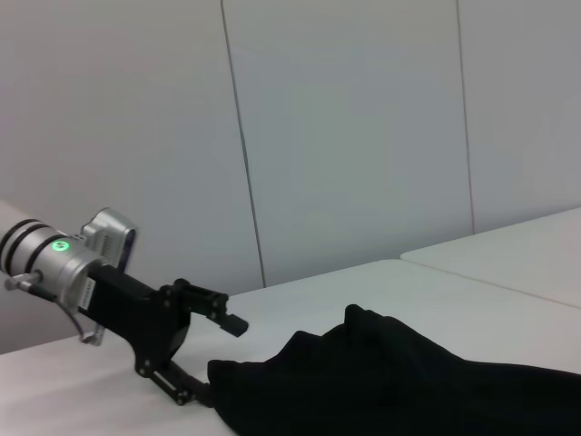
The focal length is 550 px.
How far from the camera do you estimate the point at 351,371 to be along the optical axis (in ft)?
1.56

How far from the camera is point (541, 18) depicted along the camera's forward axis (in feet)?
3.27

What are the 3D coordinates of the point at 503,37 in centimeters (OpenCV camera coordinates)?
(36.3, -31.9, 97.5)

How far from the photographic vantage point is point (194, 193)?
82.1cm

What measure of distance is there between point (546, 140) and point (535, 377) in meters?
0.72

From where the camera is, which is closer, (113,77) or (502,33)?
(113,77)

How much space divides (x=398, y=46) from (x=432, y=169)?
0.709ft

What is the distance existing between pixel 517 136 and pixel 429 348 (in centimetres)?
67.0

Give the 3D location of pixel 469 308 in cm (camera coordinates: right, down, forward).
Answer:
(19.4, 10.0, 61.9)

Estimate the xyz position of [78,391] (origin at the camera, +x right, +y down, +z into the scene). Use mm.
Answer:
(-214, 170, 546)

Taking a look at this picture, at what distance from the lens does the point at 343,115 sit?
2.920ft

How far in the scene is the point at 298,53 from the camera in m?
0.85

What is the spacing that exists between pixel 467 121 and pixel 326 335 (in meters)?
0.59

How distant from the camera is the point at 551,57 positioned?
3.335 ft

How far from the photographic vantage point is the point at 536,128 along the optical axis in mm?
1028

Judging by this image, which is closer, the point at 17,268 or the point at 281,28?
the point at 17,268

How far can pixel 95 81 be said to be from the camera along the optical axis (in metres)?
0.75

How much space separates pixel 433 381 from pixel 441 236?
1.927 feet

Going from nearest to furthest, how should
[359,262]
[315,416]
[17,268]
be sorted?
1. [315,416]
2. [17,268]
3. [359,262]

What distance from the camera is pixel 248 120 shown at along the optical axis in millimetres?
834

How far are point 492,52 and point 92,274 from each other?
2.589 feet

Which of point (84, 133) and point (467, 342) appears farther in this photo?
point (84, 133)

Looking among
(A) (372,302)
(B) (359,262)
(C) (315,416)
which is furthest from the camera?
(B) (359,262)
